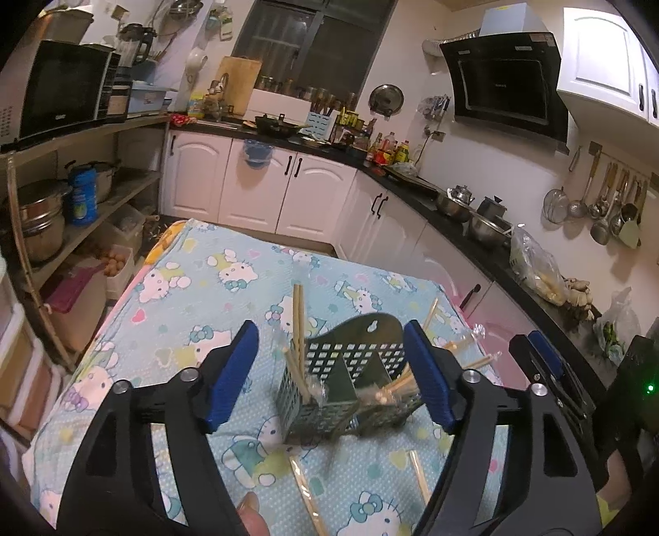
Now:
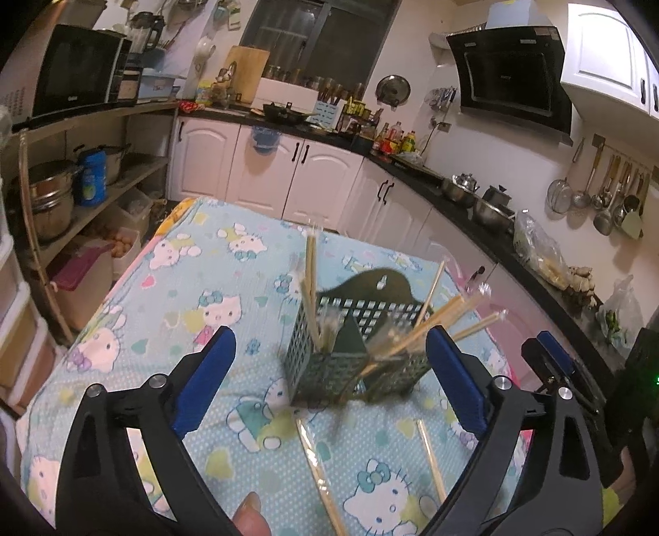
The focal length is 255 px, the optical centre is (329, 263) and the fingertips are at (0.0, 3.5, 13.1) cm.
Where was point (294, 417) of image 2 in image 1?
[287, 455]
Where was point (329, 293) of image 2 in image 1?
[318, 339]
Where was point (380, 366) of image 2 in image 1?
[371, 407]
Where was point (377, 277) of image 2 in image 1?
[368, 322]
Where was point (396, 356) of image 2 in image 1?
[387, 398]
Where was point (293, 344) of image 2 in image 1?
[283, 386]
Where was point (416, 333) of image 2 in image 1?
[408, 377]
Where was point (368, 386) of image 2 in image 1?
[361, 421]
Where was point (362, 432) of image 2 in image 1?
[354, 466]
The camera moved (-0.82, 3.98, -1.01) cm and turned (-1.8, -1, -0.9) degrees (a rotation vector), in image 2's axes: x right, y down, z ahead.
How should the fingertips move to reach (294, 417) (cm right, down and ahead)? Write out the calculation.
Same point in image 1: (287, 455)
Lens distortion: too large to triangulate
Estimated depth: about 25.2 cm
Right of the camera: about -4.0 cm
Down from the camera: about 17.7 cm
From the fingertips = (right, down, depth) - fingertips = (-4.0, 17.7, 25.2) - (0.0, 3.5, 13.1) = (-4.0, 14.2, 12.1) cm
Would the fingertips close on that exact spot? no
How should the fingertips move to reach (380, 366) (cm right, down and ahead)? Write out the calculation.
Same point in image 1: (371, 407)
Lens distortion: too large to triangulate
Estimated depth: about 27.2 cm
Right of the camera: about 5.9 cm
Down from the camera: about 11.9 cm
From the fingertips = (right, down, depth) - fingertips = (5.9, 11.9, 27.2) - (0.0, 3.5, 13.1) = (5.9, 8.4, 14.1) cm
Would the fingertips close on that exact spot? no
